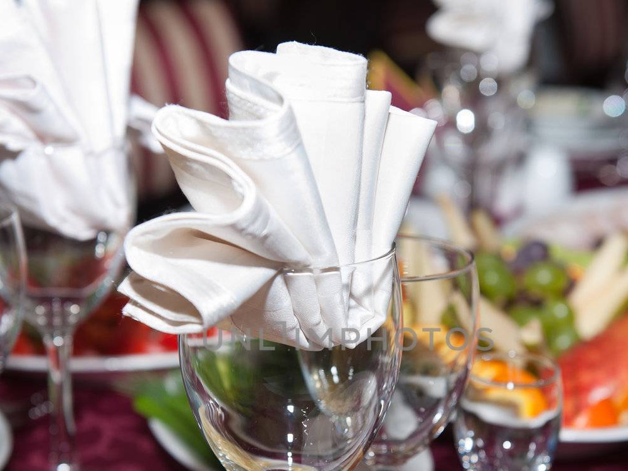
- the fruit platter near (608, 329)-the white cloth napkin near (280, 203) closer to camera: the white cloth napkin
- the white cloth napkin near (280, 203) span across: 13 cm
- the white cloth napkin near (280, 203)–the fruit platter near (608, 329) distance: 52 cm
